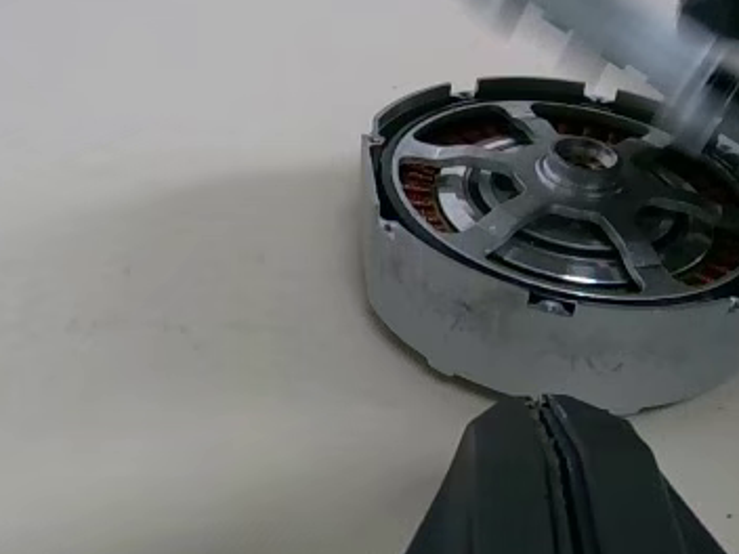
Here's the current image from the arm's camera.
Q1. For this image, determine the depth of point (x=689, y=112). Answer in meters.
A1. Looks like 0.139 meters.

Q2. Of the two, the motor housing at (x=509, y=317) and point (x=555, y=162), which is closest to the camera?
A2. I'd say the motor housing at (x=509, y=317).

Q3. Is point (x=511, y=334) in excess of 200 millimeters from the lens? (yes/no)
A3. No

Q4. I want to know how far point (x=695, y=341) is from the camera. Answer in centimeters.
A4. I'd estimate 14.3 centimeters.

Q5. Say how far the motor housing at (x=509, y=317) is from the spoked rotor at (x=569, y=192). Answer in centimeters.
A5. Roughly 3.4 centimeters.

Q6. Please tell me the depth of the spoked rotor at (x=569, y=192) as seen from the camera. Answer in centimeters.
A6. About 16.1 centimeters from the camera.

